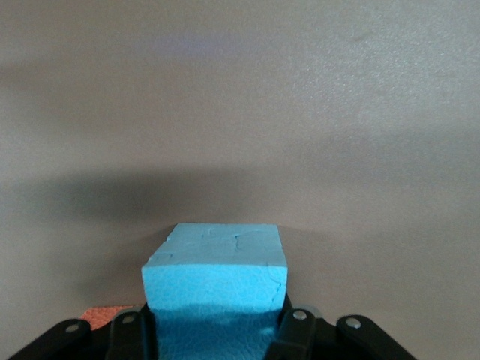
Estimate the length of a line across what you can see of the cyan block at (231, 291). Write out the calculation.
Actual span ≈ 5.4 cm
Opposite edges: (145, 291), (285, 291)
Span in pixels = 285 − 145 = 140 px
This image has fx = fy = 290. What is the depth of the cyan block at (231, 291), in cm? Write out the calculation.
Distance from the camera = focal length × actual span ÷ span in pixels = 290 × 5.4 ÷ 140 = 11.2 cm
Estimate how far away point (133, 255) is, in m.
0.18
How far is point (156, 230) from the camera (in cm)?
17.3
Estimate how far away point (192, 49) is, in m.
0.16
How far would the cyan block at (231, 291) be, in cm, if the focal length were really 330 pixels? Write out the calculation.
Distance from the camera = focal length × actual span ÷ span in pixels = 330 × 5.4 ÷ 140 = 12.7 cm
